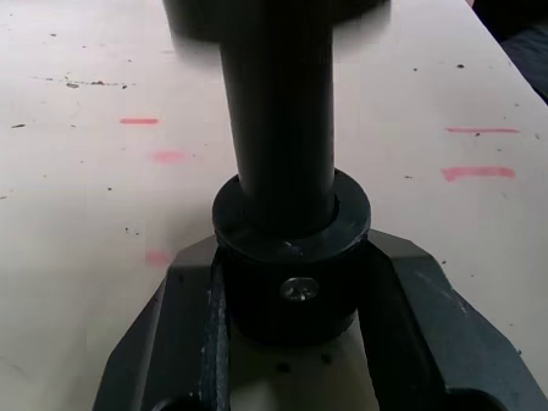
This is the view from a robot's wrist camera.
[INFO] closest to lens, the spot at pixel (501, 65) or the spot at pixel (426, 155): The spot at pixel (426, 155)
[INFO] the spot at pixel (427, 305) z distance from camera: 2.7 inches
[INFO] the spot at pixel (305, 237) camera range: 3.2 inches
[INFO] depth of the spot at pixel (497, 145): 5.9 inches
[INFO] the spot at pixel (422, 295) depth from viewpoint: 2.7 inches
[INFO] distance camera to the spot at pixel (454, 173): 5.4 inches
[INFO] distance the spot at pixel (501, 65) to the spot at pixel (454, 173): 2.8 inches
